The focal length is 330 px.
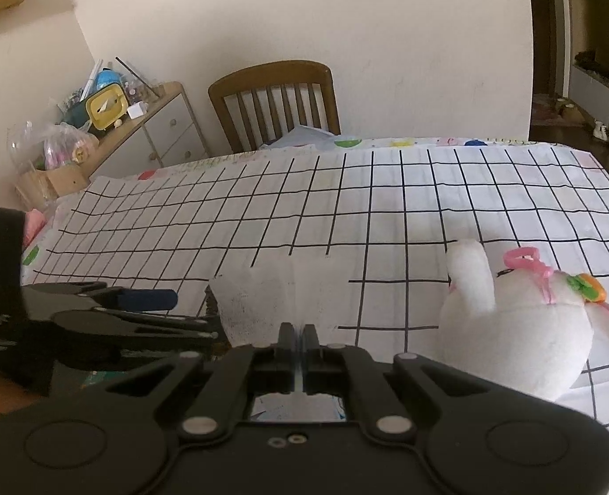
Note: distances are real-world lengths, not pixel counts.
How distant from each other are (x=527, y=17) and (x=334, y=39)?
68.9cm

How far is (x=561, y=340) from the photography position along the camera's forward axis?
126 millimetres

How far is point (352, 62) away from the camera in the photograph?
960 millimetres

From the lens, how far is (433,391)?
0.218ft

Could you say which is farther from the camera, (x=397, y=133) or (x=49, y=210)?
(x=397, y=133)

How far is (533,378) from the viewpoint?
13.3cm

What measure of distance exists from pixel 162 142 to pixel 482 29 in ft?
3.68

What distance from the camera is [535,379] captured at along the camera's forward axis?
0.436 feet

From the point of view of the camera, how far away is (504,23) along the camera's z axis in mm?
742

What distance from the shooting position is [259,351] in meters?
0.10

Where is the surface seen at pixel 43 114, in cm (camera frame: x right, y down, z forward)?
(-76.5, -39.7, 67.9)

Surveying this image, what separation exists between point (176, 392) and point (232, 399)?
14 mm

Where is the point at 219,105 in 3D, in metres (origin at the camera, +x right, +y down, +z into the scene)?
(-0.297, -0.501, 1.056)

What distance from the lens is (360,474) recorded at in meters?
0.04

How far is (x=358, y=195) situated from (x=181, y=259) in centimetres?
21.9

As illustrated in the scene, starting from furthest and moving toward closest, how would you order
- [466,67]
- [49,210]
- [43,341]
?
[466,67] → [49,210] → [43,341]

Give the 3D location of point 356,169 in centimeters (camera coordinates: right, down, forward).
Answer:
(6.8, -10.1, 41.5)

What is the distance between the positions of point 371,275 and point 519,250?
0.448 ft

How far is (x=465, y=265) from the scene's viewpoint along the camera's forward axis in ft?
0.49

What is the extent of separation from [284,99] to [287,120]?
77mm

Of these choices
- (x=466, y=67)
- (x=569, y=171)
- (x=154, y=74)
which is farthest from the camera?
(x=154, y=74)

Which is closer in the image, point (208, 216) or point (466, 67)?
point (208, 216)

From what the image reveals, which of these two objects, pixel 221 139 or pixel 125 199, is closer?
pixel 125 199
